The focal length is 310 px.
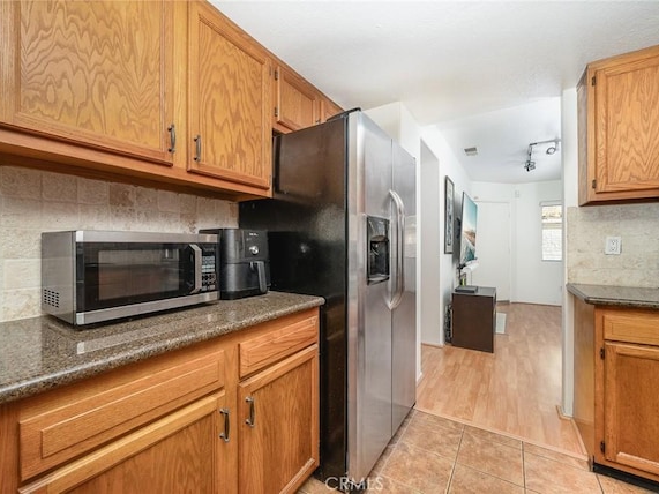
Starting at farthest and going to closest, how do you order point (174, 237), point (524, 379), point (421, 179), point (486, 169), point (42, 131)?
point (486, 169), point (421, 179), point (524, 379), point (174, 237), point (42, 131)

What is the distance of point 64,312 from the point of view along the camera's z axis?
97 cm

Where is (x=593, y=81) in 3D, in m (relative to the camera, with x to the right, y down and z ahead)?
(1.60, -1.00, 1.97)

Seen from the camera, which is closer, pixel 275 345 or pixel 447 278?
pixel 275 345

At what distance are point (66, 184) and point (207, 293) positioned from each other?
0.70 meters

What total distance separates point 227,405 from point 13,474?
0.56m

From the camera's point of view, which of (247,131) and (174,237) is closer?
(174,237)

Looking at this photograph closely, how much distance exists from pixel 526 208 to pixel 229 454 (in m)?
6.85

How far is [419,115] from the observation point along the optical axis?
9.00 feet

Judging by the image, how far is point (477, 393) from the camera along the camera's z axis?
2.56 meters

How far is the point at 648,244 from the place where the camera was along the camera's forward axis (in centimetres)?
206

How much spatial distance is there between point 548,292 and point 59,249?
23.9ft

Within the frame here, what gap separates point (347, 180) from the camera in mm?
1502

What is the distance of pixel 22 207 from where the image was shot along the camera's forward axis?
109 centimetres

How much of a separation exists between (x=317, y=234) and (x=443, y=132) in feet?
8.79

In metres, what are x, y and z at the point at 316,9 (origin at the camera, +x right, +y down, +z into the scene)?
(-0.06, -1.11, 1.47)

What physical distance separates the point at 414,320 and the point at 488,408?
32.7 inches

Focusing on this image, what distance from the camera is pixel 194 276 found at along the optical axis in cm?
125

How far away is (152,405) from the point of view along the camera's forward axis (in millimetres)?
850

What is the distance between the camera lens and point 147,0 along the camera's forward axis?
113 centimetres

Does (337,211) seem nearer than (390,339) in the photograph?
Yes

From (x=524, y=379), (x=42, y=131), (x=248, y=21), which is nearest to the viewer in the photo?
(x=42, y=131)

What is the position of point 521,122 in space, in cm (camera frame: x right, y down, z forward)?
(189, -123, 320)
